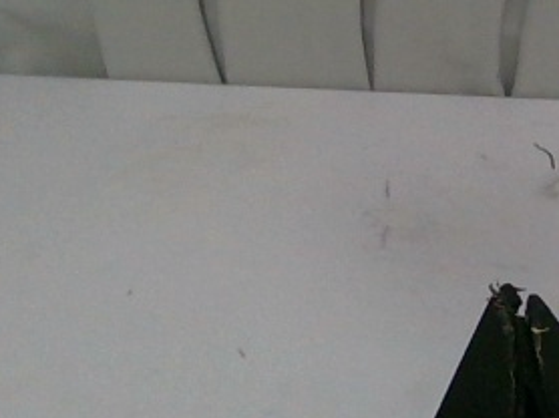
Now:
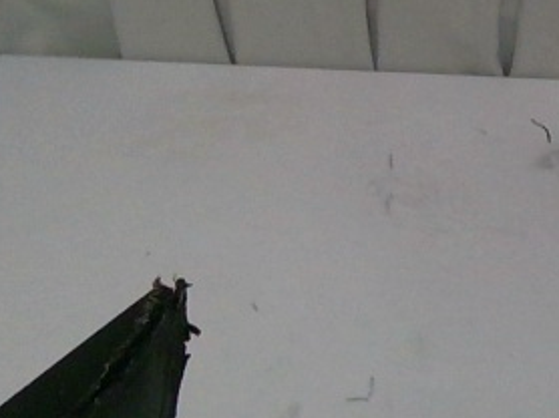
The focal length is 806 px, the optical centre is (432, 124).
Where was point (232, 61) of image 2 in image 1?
[222, 80]
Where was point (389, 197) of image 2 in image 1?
[384, 230]
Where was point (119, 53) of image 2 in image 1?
[104, 72]
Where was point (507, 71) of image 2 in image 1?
[509, 91]
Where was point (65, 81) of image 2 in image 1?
[47, 101]
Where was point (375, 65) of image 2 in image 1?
[371, 85]
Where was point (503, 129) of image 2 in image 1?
[505, 154]
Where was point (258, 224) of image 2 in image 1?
[246, 259]
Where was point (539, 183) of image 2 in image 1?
[543, 214]
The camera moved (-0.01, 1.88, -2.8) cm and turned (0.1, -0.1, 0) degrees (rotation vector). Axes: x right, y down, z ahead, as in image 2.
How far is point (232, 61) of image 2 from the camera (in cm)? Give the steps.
In image 1: (222, 80)
Lens distortion: small
With the camera's turn undone = (222, 80) rotated by (-0.1, 0.1, 0) degrees = (224, 81)
Parallax in y = 81 - 61 = 20 px
Pixels from centre = 81 - 124 = -43 px
Depth = (focal length * move down - pixels from centre * move ahead) / parallax = (806 * 1.88 - (-43) * (-2.8)) / 20 = (1515.28 - 120.4) / 20 = 1394.88 / 20 = 69.7 cm
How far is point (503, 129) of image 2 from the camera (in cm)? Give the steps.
In image 1: (505, 154)
Lens distortion: small
With the camera's turn undone = (505, 154) rotated by (-0.1, 0.1, 0) degrees = (506, 155)
Parallax in y = 155 - 129 = 26 px
Pixels from centre = 155 - 124 = 31 px
Depth = (focal length * move down - pixels from centre * move ahead) / parallax = (806 * 1.88 - 31 * (-2.8)) / 26 = (1515.28 - (-86.8)) / 26 = 1602.08 / 26 = 61.6 cm
